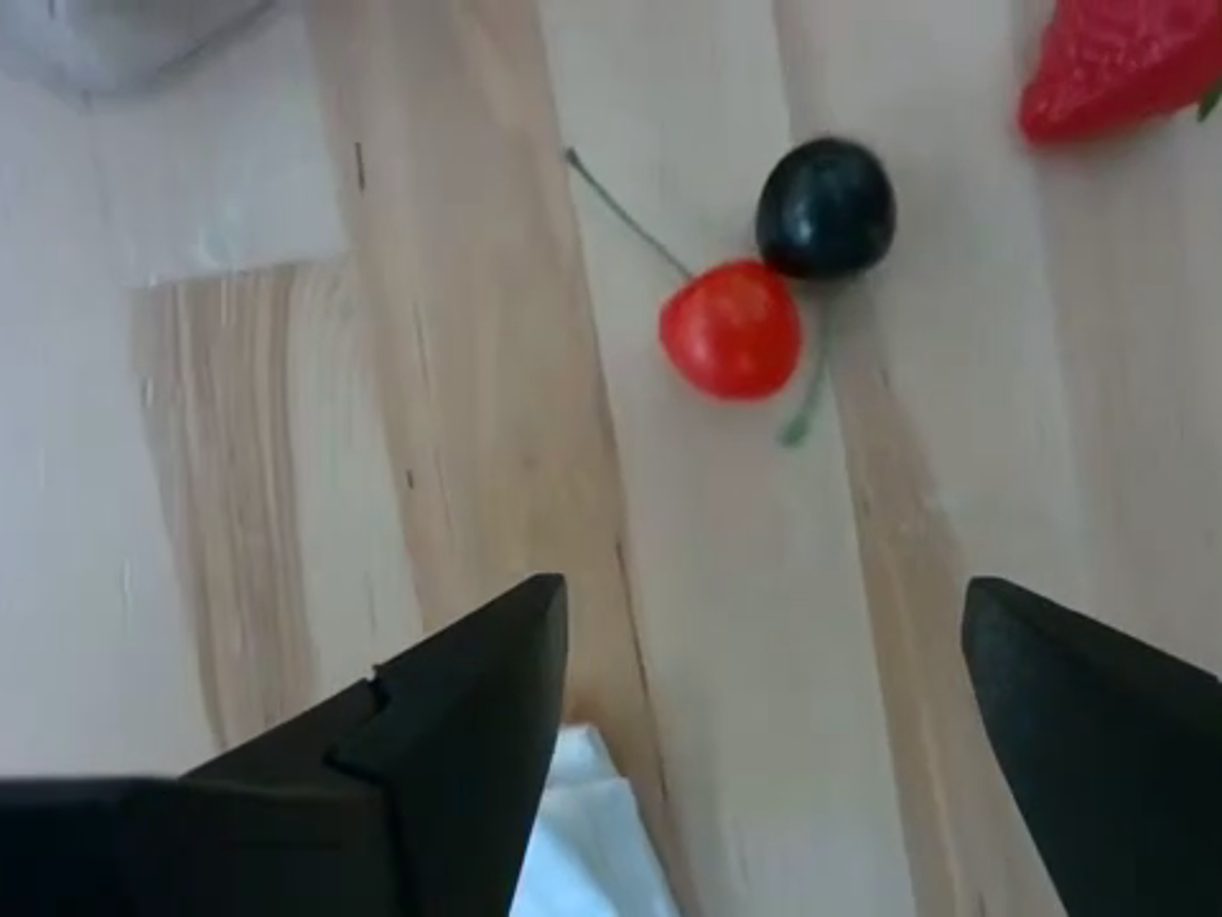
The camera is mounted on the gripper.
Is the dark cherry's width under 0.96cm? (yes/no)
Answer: no
